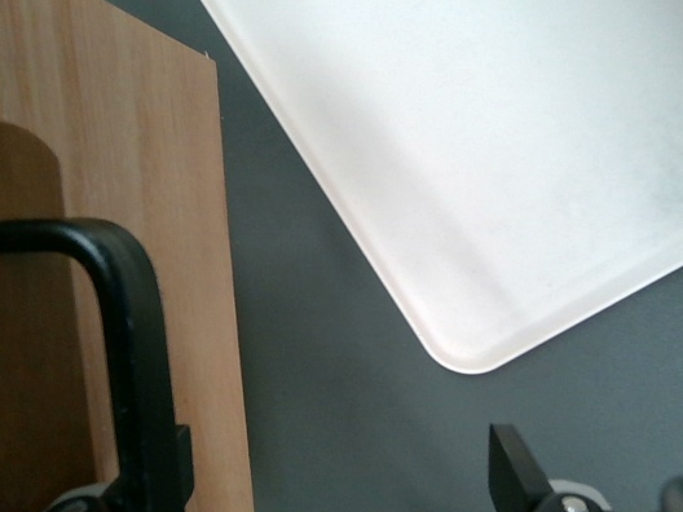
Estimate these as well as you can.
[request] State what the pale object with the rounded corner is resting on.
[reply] It is resting on a dark grey surface.
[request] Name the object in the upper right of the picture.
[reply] An empty white tray
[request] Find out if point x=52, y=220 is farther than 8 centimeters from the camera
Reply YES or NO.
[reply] YES
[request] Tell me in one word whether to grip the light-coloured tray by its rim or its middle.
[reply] Rim
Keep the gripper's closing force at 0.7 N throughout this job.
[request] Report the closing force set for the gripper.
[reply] 0.7 N
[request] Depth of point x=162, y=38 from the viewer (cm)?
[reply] 19.1
